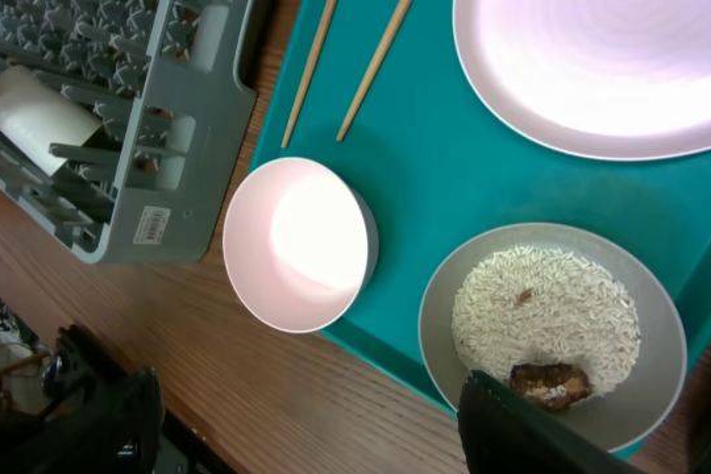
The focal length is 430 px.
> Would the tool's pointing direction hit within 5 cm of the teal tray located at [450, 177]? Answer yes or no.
No
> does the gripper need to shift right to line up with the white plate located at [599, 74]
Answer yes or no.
Yes
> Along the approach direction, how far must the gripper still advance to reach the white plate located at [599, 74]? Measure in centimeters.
17.8 cm
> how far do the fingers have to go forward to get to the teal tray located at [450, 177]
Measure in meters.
0.201 m
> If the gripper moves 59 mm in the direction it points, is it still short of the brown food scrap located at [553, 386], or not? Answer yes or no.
Yes
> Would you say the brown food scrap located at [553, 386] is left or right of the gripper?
Right
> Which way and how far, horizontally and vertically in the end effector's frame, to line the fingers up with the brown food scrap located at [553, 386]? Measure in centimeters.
13.1 cm right and 9.7 cm down
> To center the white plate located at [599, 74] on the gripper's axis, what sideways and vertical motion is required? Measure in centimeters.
16.0 cm right and 5.5 cm up
